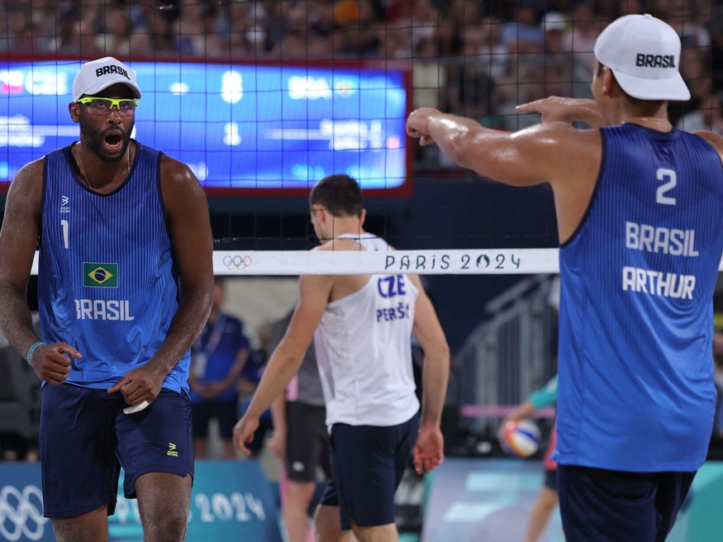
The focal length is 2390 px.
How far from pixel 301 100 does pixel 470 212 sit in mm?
2872

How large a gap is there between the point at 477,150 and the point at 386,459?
470 centimetres

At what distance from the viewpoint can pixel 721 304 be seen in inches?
860

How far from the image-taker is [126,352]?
8.70 meters

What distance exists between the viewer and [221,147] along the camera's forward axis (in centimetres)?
2004

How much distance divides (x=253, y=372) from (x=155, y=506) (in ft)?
47.1

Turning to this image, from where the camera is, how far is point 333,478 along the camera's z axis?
1158cm

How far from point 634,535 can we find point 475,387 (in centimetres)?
1467

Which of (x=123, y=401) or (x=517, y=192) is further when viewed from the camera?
(x=517, y=192)

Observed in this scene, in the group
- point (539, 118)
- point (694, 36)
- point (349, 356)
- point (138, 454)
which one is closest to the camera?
point (138, 454)

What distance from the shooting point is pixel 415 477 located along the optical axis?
1713cm

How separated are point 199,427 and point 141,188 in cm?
1267

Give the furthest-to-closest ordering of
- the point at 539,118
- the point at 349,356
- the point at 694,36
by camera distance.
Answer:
the point at 694,36, the point at 539,118, the point at 349,356

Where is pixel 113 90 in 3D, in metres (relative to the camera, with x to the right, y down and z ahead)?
(-0.91, -0.66, 8.72)

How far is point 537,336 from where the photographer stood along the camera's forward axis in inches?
831

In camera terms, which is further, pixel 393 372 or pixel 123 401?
pixel 393 372

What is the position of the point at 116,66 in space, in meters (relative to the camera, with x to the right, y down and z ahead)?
(-0.90, -0.75, 8.74)

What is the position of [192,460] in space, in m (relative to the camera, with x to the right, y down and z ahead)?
(-0.61, 0.69, 8.64)

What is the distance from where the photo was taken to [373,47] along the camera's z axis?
24344 millimetres

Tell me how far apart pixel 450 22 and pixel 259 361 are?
403 cm

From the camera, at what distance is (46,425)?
882 cm

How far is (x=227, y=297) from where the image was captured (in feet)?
87.2

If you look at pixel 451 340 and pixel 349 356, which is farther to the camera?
pixel 451 340
